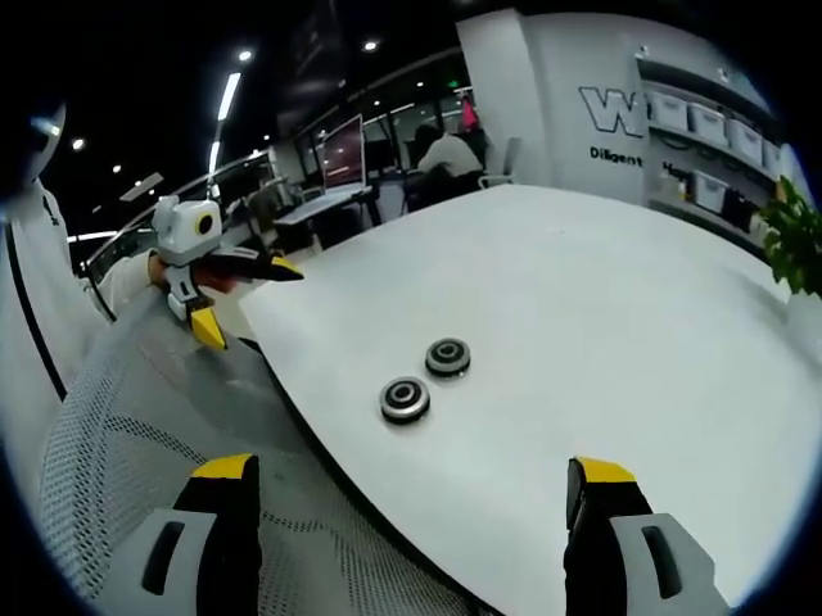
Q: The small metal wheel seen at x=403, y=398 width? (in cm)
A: 4.1 cm
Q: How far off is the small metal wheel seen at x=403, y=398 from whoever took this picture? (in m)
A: 0.216 m
